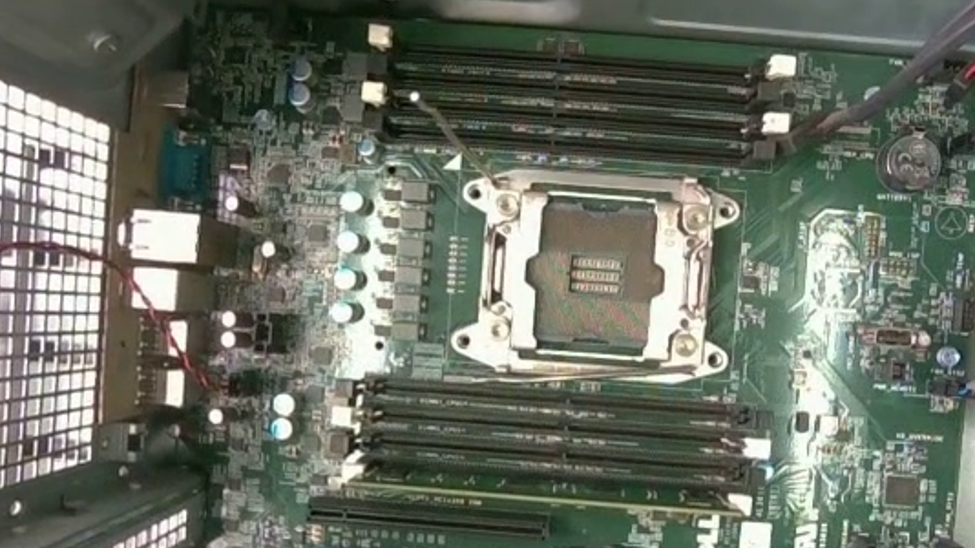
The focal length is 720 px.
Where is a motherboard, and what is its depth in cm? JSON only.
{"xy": [545, 302], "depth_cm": 26.8}
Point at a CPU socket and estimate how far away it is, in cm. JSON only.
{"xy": [597, 260], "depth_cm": 26.8}
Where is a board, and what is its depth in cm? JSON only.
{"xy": [837, 263], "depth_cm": 26.9}
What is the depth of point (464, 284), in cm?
27.1
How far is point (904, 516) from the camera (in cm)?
26.9
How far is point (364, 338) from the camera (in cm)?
27.2
